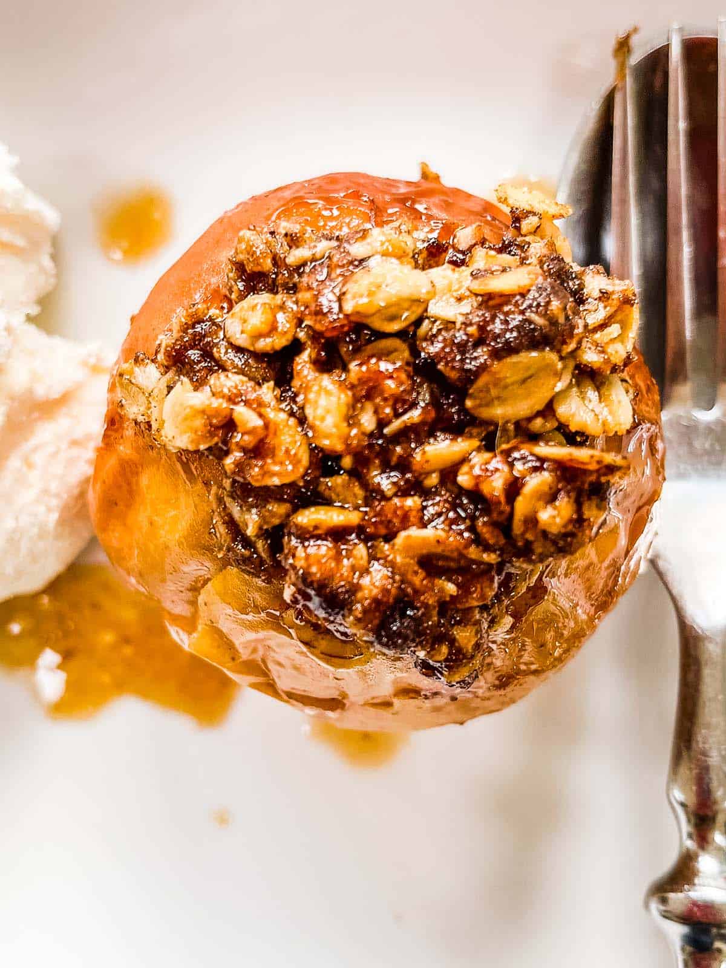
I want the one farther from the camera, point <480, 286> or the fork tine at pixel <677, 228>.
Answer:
The fork tine at pixel <677, 228>
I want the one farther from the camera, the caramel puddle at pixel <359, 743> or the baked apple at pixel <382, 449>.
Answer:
The caramel puddle
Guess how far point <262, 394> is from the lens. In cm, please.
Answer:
14.3 cm
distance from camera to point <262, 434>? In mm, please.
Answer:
141 mm
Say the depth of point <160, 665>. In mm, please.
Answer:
210 mm
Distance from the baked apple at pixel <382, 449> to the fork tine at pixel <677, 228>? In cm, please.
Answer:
6.6 cm
